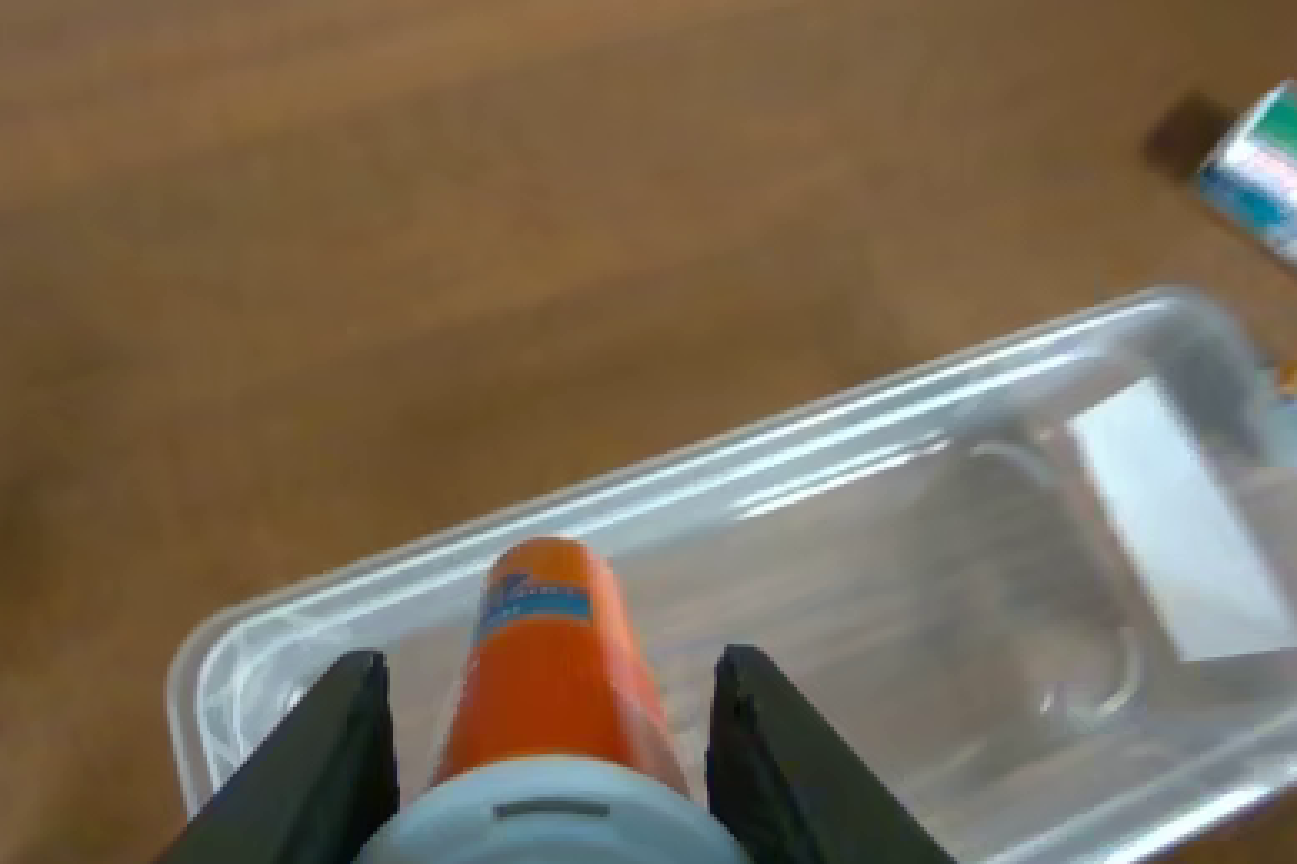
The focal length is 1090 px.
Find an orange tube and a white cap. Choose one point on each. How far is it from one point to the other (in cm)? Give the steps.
Orange tube: pixel (555, 698), depth ≈ 8.8 cm
White cap: pixel (548, 838), depth ≈ 7.0 cm
Offset across the image ≈ 0.3 cm
Depth offset = 8.8 - 7.0 = 1.8 cm
Straight-line distance = sqrt(offset across the image^2 + depth offset^2) = sqrt(0.3^2 + 1.8^2) = 1.8 cm
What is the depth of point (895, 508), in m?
0.399
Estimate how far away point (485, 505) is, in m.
0.387
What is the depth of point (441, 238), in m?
0.428
